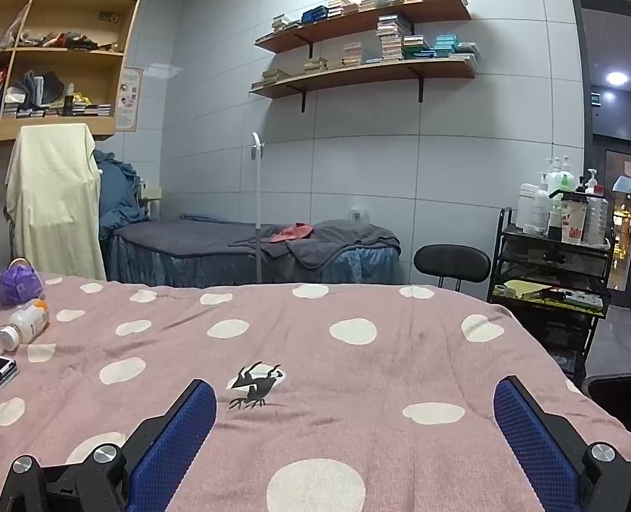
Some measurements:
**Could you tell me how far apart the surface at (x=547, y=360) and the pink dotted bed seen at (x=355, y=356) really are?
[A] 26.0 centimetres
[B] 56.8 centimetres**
[A] 26.0 centimetres

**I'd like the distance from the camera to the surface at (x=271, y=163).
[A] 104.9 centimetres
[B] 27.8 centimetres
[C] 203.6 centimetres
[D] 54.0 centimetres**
[C] 203.6 centimetres

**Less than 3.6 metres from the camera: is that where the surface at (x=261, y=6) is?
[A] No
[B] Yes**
[B] Yes

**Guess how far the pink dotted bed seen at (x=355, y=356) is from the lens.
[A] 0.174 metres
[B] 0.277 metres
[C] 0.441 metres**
[C] 0.441 metres

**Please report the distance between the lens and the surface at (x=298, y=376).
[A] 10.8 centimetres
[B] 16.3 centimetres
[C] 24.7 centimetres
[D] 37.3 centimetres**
[D] 37.3 centimetres

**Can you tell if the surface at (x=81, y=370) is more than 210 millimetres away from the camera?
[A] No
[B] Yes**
[B] Yes

